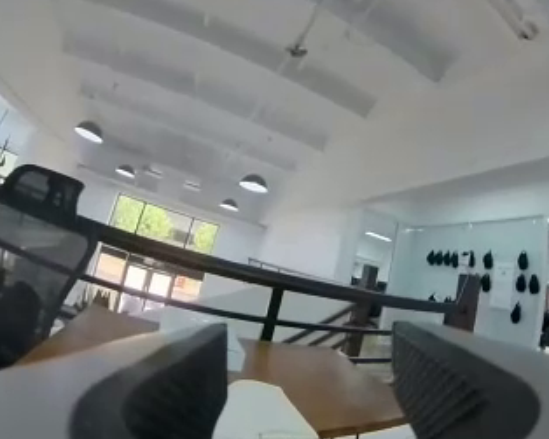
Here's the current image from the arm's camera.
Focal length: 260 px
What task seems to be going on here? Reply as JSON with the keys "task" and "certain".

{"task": "unclear; the open gripper is over a wooden surface with pale items on it", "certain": false}

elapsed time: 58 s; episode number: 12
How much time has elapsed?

58 s

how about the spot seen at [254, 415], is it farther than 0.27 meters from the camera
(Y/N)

Y

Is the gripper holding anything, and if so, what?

Nothing clearly visible

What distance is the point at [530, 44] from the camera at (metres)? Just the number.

1.45

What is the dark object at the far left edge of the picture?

It is a black office chair with a mesh back and a headrest.

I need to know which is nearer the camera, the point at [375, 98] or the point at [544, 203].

point at [544, 203]

